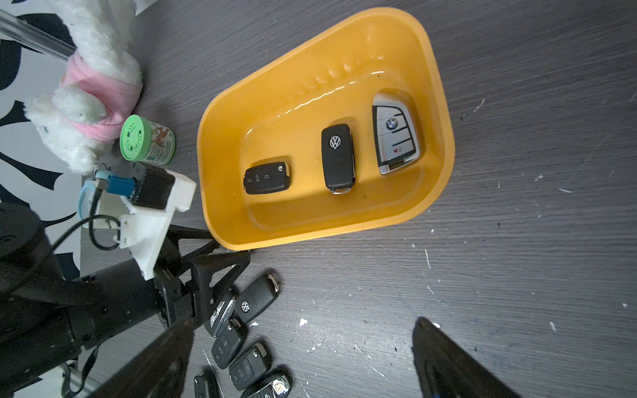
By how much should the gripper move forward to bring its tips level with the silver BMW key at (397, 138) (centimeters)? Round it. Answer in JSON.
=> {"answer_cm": 15}
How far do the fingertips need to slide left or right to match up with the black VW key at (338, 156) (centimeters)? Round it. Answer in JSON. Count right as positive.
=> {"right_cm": 3}
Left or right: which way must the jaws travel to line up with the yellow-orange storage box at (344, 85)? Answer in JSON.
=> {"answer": "right"}
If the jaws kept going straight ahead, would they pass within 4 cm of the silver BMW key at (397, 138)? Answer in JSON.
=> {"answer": false}
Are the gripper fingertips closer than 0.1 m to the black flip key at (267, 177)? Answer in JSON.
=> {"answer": false}
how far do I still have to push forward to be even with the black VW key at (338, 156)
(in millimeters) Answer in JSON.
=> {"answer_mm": 166}
